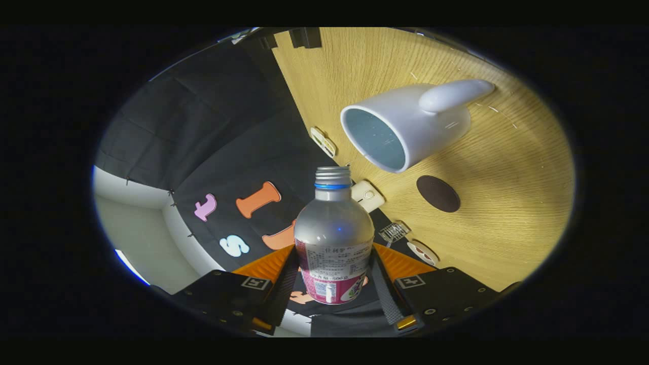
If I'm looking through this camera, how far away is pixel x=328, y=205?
0.116 m
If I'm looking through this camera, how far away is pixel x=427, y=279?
0.065 m
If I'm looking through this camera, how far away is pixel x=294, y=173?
1.026 m
